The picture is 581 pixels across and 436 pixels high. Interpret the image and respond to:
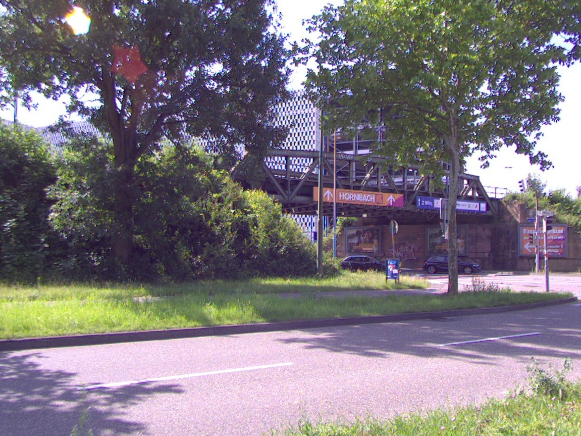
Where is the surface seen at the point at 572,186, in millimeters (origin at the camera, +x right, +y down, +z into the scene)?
(28572, -3062, 51773)

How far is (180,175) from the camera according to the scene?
20.4 metres

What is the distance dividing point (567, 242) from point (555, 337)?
4161 cm

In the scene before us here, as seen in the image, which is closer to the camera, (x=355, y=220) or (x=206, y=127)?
(x=206, y=127)

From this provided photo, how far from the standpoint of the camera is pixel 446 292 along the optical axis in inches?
633

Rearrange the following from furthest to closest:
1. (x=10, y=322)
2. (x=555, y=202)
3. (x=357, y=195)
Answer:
(x=555, y=202), (x=357, y=195), (x=10, y=322)

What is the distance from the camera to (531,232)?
4626 cm

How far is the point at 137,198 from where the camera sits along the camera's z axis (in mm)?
20085

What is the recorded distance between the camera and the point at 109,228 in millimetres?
18830

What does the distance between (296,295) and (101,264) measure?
954 centimetres

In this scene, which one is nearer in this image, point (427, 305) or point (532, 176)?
point (427, 305)

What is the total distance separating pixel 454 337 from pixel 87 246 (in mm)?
16598

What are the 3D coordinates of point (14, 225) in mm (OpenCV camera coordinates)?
(-11301, 289, 19919)

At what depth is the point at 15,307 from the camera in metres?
9.34

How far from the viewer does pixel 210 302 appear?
11.3 metres

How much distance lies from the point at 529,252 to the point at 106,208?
39.5 meters

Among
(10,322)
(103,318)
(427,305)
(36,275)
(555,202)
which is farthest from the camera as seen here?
(555,202)

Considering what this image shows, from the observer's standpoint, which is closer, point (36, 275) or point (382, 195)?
point (36, 275)

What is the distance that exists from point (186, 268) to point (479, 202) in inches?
1316

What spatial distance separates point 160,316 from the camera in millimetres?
9640

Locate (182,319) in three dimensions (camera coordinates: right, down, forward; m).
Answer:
(-2.12, 1.91, 9.59)

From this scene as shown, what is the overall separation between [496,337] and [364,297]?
6.32 meters

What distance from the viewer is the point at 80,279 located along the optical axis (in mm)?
18950
